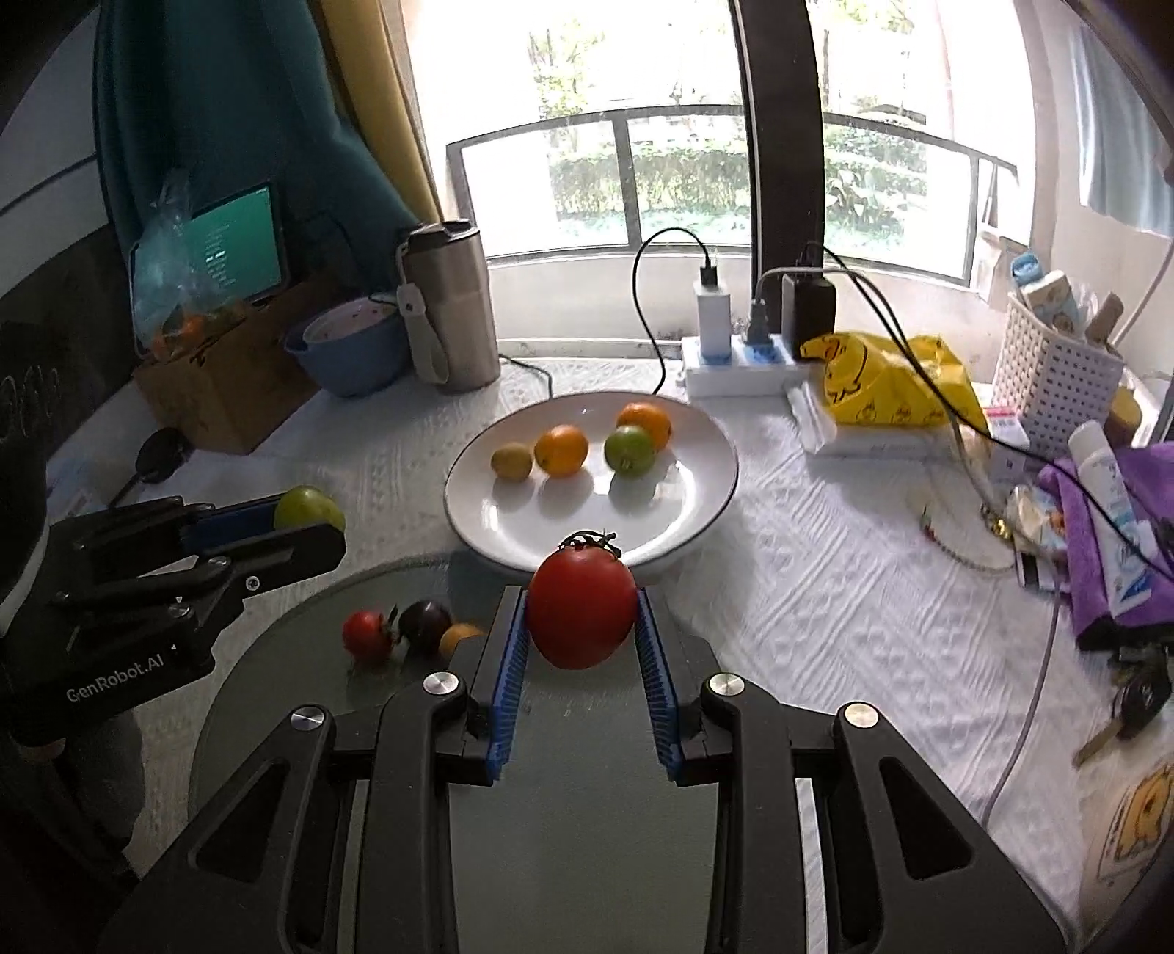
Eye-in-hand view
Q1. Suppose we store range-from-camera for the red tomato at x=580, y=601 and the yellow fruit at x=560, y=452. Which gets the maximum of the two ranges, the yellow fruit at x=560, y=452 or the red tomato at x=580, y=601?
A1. the yellow fruit

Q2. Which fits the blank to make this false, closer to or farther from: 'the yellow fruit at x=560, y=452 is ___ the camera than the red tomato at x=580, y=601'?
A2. closer to

